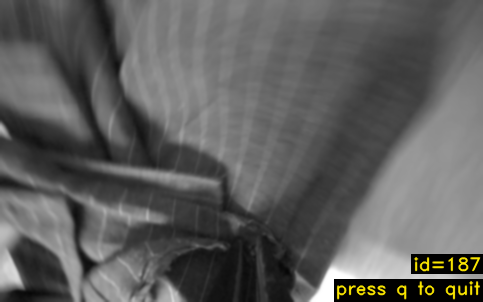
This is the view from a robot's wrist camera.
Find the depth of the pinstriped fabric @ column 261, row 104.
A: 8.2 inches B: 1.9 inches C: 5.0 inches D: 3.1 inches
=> D: 3.1 inches
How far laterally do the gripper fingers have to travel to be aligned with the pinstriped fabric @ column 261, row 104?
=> right 0.3 inches
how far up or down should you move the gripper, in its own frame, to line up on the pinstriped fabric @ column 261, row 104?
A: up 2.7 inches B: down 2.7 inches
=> A: up 2.7 inches
